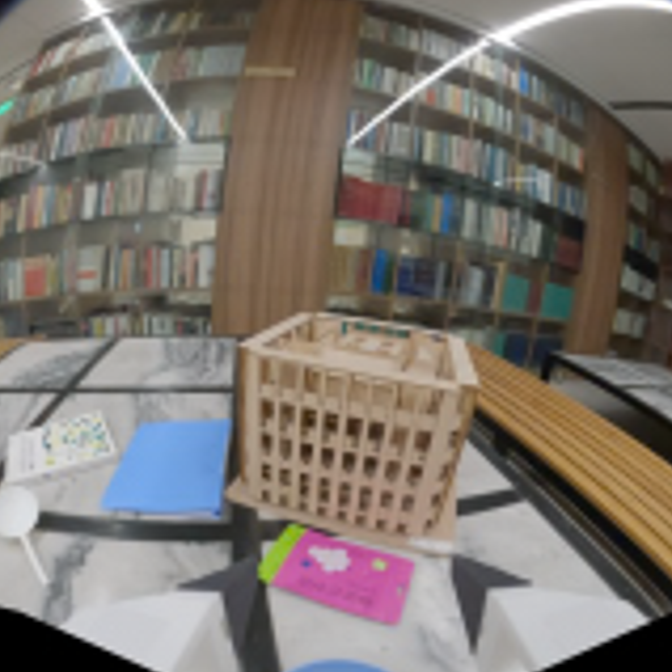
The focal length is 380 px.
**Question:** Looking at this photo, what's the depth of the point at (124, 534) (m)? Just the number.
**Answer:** 0.456

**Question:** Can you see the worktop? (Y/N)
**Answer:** Y

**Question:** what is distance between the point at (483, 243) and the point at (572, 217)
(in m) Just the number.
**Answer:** 1.115

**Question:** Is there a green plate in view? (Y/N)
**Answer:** N

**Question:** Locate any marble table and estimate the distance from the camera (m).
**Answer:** (137, 568), 0.398 m

